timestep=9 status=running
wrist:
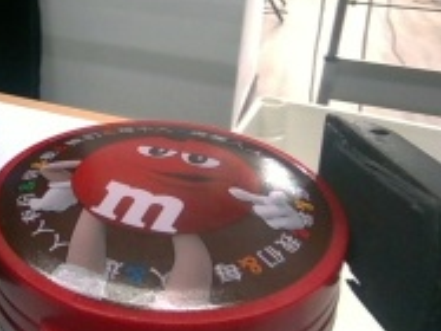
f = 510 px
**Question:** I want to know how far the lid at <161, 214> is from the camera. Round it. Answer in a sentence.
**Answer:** In this image, the depth of the lid at <161, 214> is roughly 7 centimetres.

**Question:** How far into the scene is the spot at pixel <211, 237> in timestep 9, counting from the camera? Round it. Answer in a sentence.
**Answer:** Seen from the camera, the spot at pixel <211, 237> in timestep 9 lies at a depth of 7 centimetres.

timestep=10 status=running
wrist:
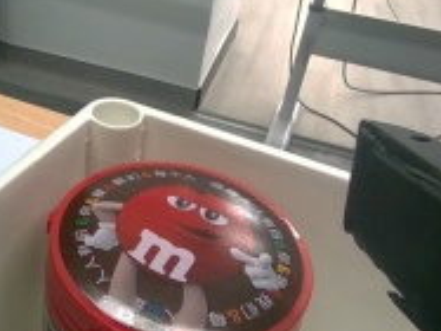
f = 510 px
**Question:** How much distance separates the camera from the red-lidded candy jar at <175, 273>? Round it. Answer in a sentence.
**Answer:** Looking through the camera, the red-lidded candy jar at <175, 273> is about 12 centimetres away.

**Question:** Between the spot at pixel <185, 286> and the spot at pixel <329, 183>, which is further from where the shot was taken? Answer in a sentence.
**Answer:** Of the spot at pixel <329, 183> and the spot at pixel <185, 286>, the one farther from the camera is the spot at pixel <329, 183>.

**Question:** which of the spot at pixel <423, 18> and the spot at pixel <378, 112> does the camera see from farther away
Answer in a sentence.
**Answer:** Of the pair the spot at pixel <423, 18> and the spot at pixel <378, 112>, the one farther out is the spot at pixel <423, 18>.

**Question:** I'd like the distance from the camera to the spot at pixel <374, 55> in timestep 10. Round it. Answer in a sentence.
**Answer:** The camera is separated from the spot at pixel <374, 55> in timestep 10 by 152 centimetres.

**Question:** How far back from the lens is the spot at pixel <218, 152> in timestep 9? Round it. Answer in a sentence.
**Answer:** Looking through the camera, the spot at pixel <218, 152> in timestep 9 is about 9 centimetres away.

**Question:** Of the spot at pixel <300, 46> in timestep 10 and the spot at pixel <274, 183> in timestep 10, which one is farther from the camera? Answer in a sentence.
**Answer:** Comparing how far the spot at pixel <274, 183> in timestep 10 and the spot at pixel <300, 46> in timestep 10 are from the camera, the farther is the spot at pixel <300, 46> in timestep 10.

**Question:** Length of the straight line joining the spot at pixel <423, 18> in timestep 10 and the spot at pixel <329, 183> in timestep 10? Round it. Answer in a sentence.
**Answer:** The real-world distance between the spot at pixel <423, 18> in timestep 10 and the spot at pixel <329, 183> in timestep 10 is approximately 310 centimetres.

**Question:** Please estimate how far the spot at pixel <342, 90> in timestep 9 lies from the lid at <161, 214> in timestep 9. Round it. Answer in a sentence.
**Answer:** As the crow flies, the spot at pixel <342, 90> in timestep 9 to the lid at <161, 214> in timestep 9 is 174 centimetres.

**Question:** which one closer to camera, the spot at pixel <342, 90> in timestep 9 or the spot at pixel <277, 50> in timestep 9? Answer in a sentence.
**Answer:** Of the spot at pixel <277, 50> in timestep 9 and the spot at pixel <342, 90> in timestep 9, the one nearer the lens is the spot at pixel <342, 90> in timestep 9.

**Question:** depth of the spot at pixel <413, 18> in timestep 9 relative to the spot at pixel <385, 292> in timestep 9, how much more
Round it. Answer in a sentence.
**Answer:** How much farther the spot at pixel <413, 18> in timestep 9 is than the spot at pixel <385, 292> in timestep 9 from the camera: 425 centimetres.

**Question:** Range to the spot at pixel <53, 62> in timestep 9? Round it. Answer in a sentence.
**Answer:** The depth at the spot at pixel <53, 62> in timestep 9 is 186 centimetres.

